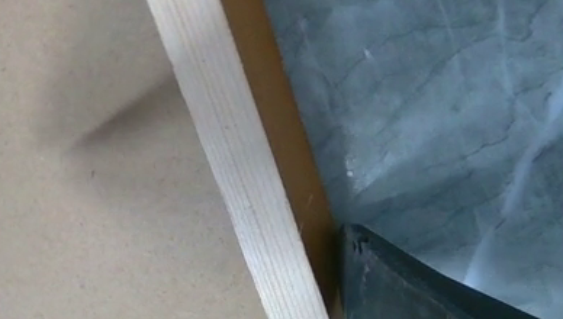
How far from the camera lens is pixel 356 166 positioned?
5.80 inches

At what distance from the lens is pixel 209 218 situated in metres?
0.163

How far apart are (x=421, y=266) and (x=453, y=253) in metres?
0.035

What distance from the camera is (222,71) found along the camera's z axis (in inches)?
5.14

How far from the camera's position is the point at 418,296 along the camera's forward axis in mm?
102

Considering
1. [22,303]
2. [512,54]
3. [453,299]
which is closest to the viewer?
[453,299]

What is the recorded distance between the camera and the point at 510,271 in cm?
14.9

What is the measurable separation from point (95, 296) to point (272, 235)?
7.3cm

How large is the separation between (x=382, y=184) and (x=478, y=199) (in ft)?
0.065

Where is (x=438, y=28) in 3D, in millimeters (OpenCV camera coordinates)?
(30, -25, 128)

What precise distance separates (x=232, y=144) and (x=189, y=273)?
5.2cm

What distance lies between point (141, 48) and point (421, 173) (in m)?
0.070

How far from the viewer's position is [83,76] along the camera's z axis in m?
0.154

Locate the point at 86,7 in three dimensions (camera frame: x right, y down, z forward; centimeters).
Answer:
(-4.7, -3.7, 14.6)

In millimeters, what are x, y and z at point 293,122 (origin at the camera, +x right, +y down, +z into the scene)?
(2, -8, 144)

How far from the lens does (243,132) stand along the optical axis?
0.444 feet

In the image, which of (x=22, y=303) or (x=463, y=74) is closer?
(x=463, y=74)

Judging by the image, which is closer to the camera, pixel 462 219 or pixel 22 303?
pixel 462 219

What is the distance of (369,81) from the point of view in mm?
137

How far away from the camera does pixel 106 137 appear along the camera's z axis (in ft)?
0.525

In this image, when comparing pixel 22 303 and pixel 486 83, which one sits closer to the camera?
pixel 486 83

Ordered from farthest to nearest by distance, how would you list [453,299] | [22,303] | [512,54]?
[22,303], [512,54], [453,299]

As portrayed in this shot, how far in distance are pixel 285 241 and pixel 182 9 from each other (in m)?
0.056
